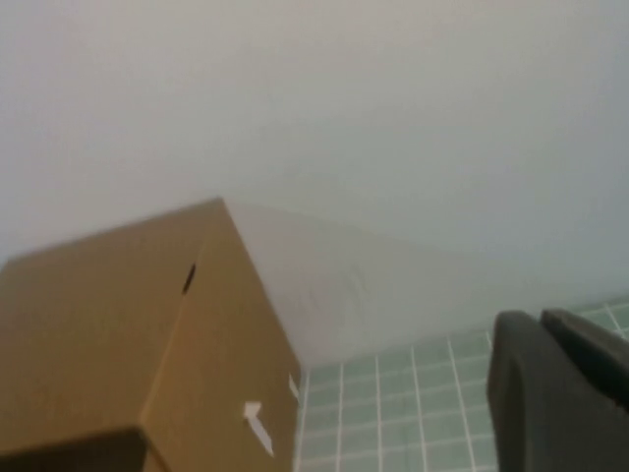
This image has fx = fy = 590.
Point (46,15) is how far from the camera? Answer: Approximately 56.6 centimetres
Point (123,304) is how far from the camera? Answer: Approximately 56.5 centimetres
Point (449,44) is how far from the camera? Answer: Approximately 56.2 centimetres
